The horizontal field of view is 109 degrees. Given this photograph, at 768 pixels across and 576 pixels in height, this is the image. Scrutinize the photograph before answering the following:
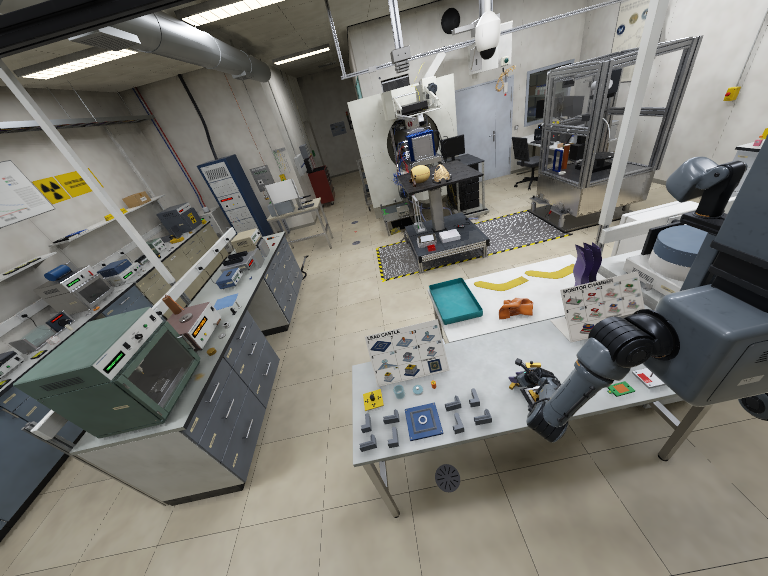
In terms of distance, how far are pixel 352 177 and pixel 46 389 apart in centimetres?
1011.1

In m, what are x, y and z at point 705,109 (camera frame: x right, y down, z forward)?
(4.398, -2.442, 3.755)

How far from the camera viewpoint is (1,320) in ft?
9.61

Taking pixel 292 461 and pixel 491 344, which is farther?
pixel 292 461

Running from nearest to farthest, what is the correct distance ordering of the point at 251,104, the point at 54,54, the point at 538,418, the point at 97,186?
the point at 538,418
the point at 97,186
the point at 54,54
the point at 251,104

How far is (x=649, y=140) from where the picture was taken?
4.58m

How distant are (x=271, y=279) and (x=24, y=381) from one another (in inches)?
81.90

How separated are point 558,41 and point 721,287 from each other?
7.22 metres

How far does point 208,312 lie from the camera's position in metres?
2.31

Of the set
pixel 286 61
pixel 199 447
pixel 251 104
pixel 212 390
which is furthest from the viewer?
pixel 286 61

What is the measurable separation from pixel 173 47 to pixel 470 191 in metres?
4.33

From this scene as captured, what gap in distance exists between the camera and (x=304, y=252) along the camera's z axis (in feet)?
18.29

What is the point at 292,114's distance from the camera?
7322 millimetres

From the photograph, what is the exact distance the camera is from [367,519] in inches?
70.39

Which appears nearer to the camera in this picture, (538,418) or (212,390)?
(538,418)

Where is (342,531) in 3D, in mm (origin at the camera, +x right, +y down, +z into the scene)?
(-267, 1567, 1766)

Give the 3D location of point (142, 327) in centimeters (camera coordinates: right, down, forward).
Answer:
(-144.3, 23.6, 164.0)

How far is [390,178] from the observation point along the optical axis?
559.0 centimetres

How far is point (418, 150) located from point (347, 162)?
23.742 ft

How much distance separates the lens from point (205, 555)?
1825 millimetres

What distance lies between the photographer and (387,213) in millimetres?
5480

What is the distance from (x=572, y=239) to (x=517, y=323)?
292.6 centimetres

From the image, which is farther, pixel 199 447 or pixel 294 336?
pixel 294 336
